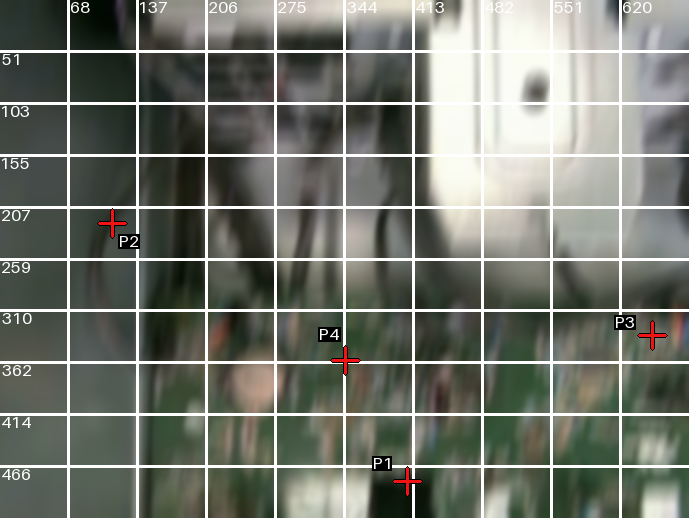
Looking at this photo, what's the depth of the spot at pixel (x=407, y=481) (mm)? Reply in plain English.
It's about 145 mm away.

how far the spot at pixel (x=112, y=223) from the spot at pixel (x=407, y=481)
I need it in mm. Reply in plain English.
Close to 117 mm.

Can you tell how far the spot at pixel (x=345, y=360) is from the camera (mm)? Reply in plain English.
The spot at pixel (x=345, y=360) sits about 207 mm away.

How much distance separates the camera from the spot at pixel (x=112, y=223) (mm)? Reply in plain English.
The camera is 179 mm from the spot at pixel (x=112, y=223).

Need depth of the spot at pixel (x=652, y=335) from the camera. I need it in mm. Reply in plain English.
Roughly 201 mm.

